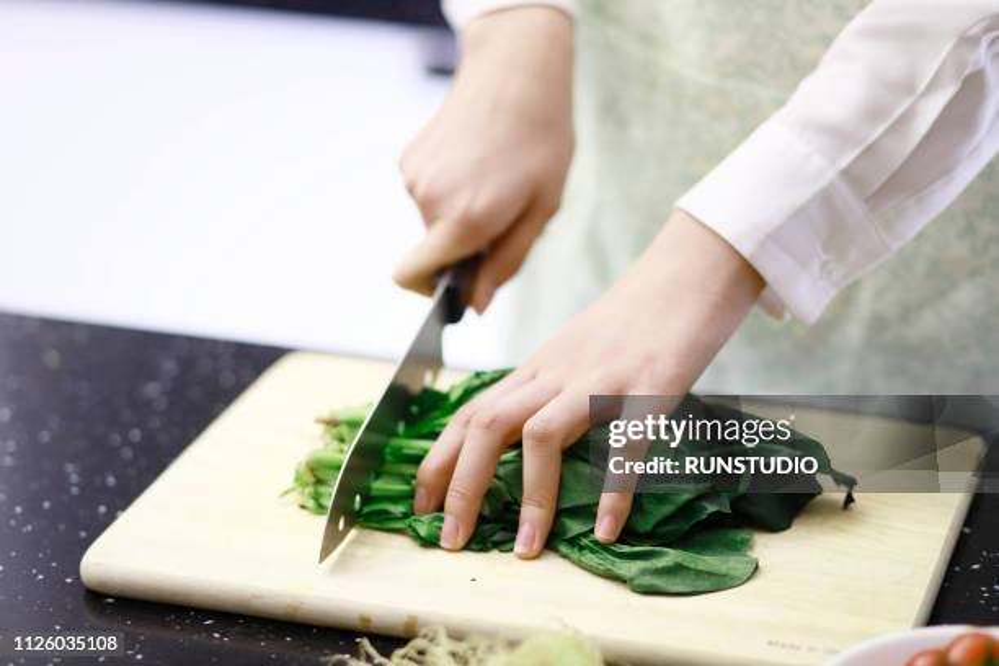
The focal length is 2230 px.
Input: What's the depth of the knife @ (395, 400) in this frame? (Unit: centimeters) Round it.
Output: Maybe 111 centimeters.
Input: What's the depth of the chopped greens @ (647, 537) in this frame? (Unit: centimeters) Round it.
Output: Maybe 103 centimeters.
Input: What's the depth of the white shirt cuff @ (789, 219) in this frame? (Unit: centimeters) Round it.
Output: Maybe 105 centimeters.
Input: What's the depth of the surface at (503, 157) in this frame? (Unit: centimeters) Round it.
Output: Maybe 121 centimeters.
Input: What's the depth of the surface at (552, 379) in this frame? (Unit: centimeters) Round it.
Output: Maybe 104 centimeters.
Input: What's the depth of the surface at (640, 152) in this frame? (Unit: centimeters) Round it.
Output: Maybe 132 centimeters.
